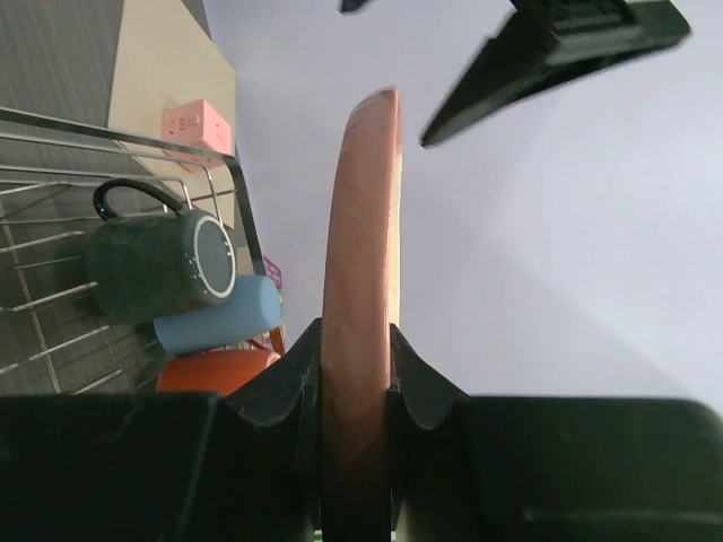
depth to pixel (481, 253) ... 76.4 cm.
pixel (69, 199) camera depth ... 37.2 cm.
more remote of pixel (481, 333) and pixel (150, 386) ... Pixel (481, 333).
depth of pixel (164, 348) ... 42.3 cm.
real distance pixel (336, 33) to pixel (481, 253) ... 44.2 cm.
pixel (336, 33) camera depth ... 72.5 cm.
